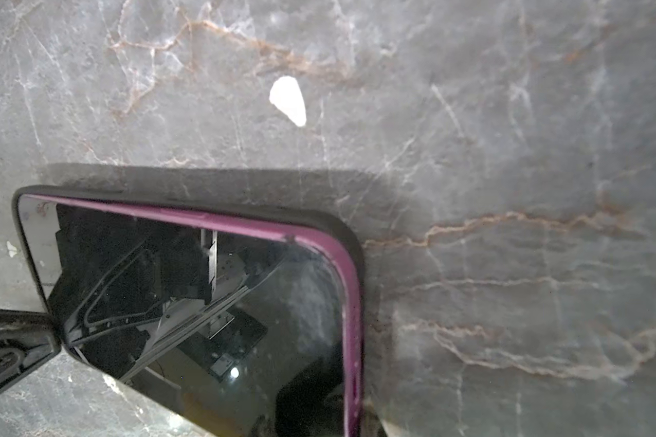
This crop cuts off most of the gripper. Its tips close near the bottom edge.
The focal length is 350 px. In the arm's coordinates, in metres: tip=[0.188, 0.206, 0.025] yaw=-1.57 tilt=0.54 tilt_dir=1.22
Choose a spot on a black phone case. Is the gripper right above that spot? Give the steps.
Black phone case: pixel (332, 226)
Going straight down, the gripper lands at: (317, 424)
Offset right in the picture ≈ 0.000 m
Offset up in the picture ≈ 0.053 m
Picture right, in the arm's axes = (cos(yaw), sin(yaw)) = (cos(-1.57), sin(-1.57)) = (0.001, -1.000)
Picture up, in the arm's axes = (-sin(yaw), cos(yaw)) = (1.000, 0.001)
Move = offset right × picture right + offset up × picture up = 0.000 × (0.001, -1.000) + 0.053 × (1.000, 0.001) = (0.053, 0.000) m
New position = tip + move = (0.188, 0.206) + (0.053, 0.000) = (0.241, 0.206) m
Length of the move = √(0.053² + 0.000²) = 0.053 m
Lined up (within 0.02 m)? 0.053 ≥ 0.02, so no
